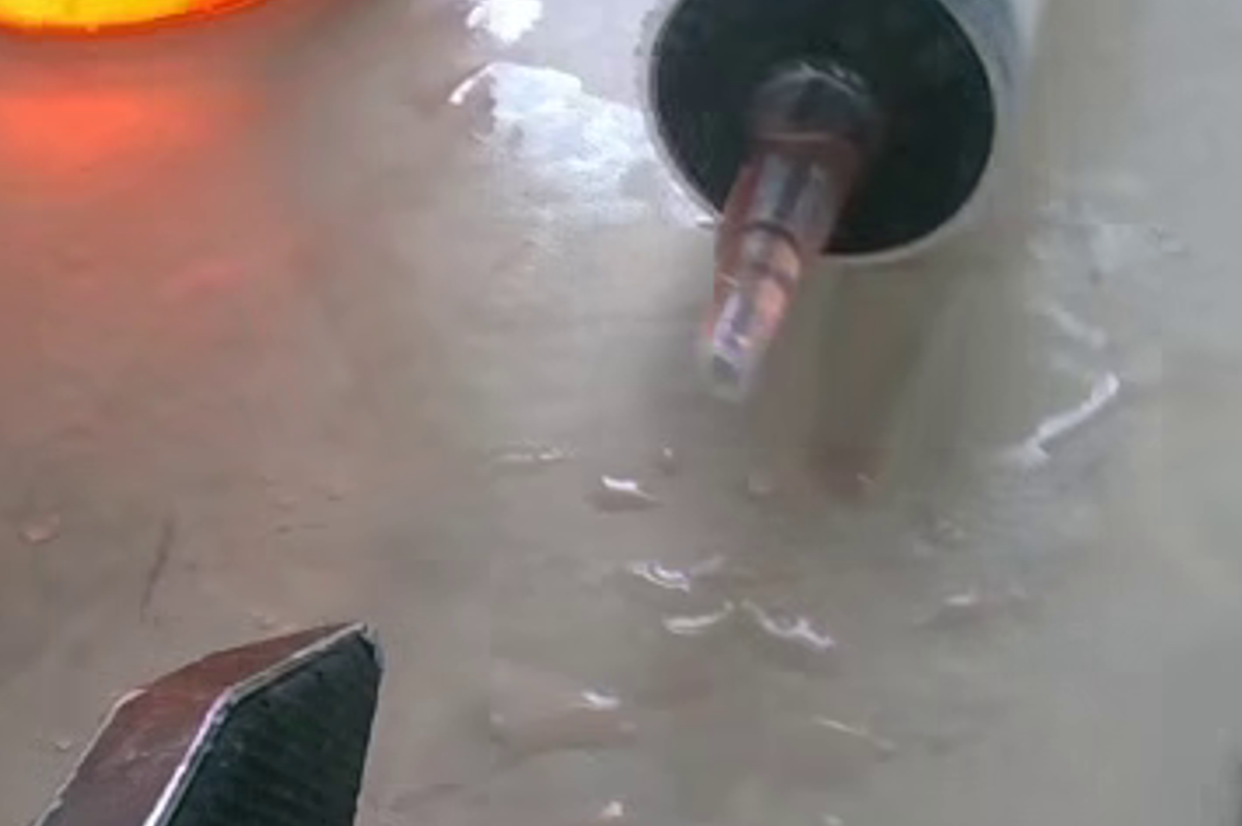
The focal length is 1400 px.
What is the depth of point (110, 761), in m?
0.073
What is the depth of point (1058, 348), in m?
0.137
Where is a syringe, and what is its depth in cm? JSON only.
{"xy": [841, 40], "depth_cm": 11.9}
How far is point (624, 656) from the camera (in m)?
0.120
